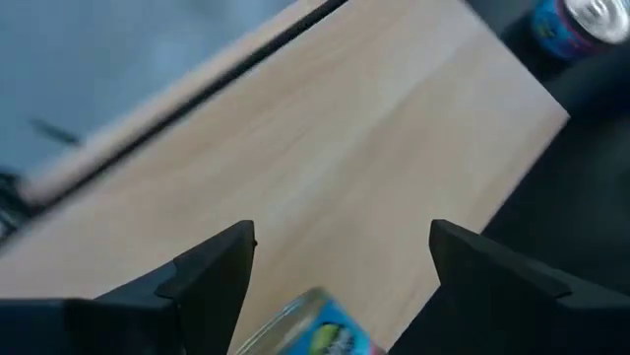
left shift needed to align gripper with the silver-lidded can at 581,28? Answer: No.
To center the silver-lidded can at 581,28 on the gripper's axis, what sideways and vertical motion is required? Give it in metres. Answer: 0.245 to the right / 0.090 up
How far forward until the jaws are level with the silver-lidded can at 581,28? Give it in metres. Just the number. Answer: 0.242
